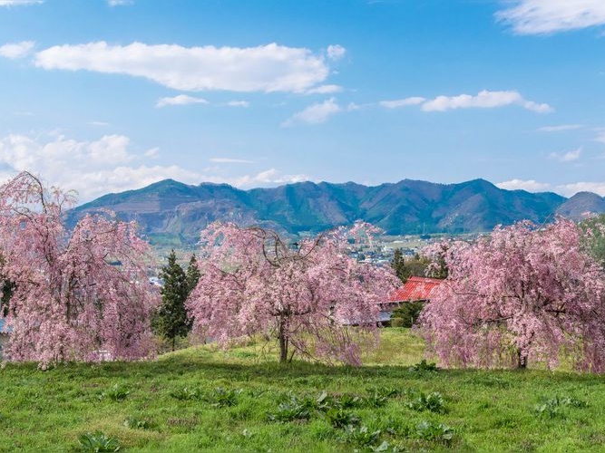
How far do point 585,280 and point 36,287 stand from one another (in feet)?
73.9

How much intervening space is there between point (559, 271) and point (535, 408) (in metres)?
11.0

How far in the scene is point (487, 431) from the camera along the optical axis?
485 inches

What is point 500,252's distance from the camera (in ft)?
78.1

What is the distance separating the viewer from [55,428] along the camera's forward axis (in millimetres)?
12795

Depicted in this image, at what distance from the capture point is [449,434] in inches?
458

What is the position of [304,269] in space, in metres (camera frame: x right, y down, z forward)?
(0.08, 1.84, 24.14)

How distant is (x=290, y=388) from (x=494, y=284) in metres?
10.6

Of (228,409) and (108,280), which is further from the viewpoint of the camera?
(108,280)

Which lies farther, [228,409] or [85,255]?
[85,255]

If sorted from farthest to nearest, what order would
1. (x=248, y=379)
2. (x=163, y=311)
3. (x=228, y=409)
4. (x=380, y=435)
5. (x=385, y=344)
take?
(x=163, y=311) > (x=385, y=344) > (x=248, y=379) > (x=228, y=409) > (x=380, y=435)

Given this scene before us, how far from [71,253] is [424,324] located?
15966mm

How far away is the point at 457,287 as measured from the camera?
25.5 meters

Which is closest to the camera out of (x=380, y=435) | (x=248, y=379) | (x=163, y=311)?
(x=380, y=435)

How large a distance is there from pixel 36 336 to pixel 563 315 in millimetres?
21682

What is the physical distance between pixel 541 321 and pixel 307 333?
968 cm

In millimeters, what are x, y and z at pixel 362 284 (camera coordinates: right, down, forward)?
(2631, 2532, 24810)

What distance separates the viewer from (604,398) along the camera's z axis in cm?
1511

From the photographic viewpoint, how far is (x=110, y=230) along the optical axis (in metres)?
24.4

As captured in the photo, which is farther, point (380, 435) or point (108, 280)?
point (108, 280)

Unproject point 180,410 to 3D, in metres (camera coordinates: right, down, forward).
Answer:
(-3.04, 4.58, 14.09)

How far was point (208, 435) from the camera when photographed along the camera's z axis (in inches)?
472

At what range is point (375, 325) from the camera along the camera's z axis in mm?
25129
